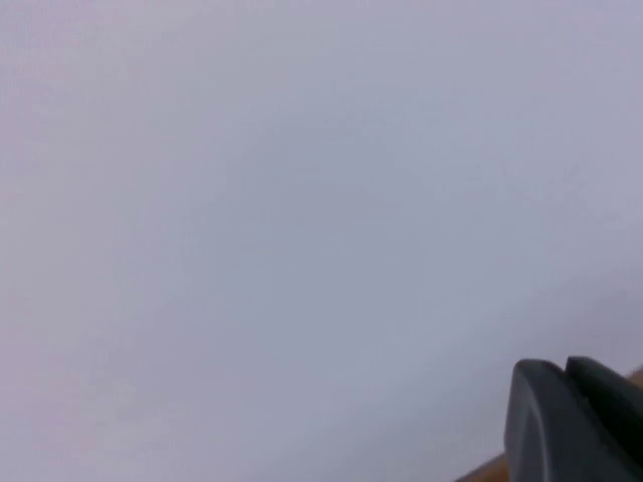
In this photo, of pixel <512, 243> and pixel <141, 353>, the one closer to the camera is pixel <141, 353>.
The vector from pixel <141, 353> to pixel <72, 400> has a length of 5.2 centimeters.
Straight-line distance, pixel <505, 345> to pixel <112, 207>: 32.6 centimeters.
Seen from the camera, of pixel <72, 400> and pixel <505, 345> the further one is pixel <505, 345>.
